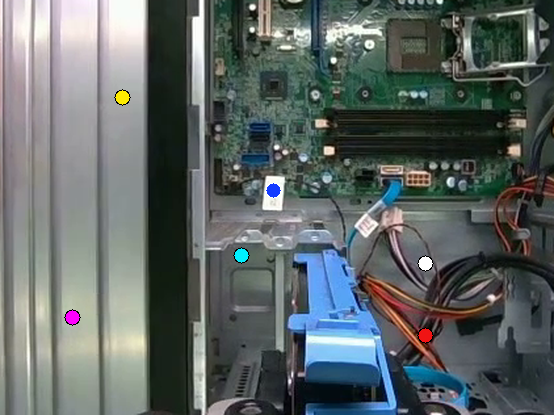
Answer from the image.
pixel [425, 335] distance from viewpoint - 0.358 m
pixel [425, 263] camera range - 0.414 m
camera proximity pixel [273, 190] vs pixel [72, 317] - Pixel [273, 190]
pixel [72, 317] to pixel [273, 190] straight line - 0.217 m
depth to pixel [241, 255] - 0.426 m
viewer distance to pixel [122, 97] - 0.427 m
